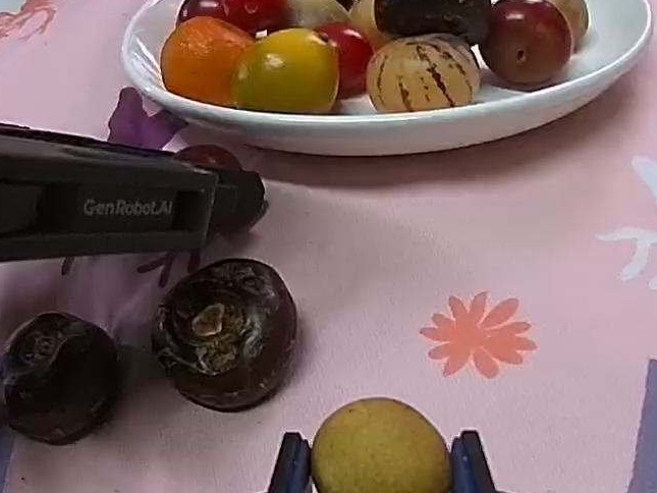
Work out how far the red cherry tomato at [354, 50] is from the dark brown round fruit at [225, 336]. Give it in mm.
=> Around 142mm.
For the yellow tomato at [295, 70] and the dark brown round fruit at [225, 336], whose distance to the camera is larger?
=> The yellow tomato is the more distant one.
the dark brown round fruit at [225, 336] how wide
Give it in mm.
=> Maybe 40mm.
